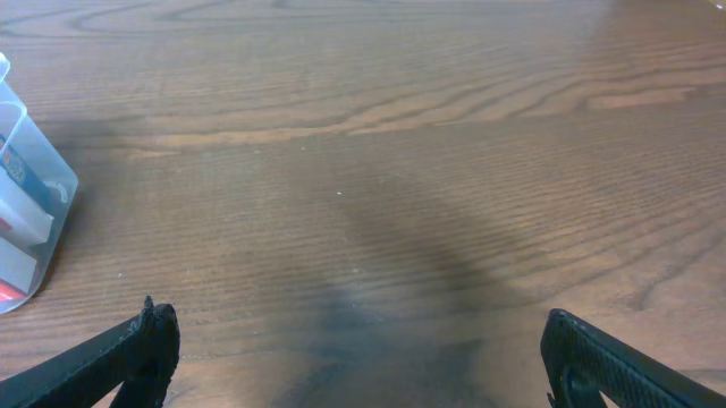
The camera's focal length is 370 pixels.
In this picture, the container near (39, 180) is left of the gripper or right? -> left
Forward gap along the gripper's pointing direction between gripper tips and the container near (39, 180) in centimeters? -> 14.7 cm
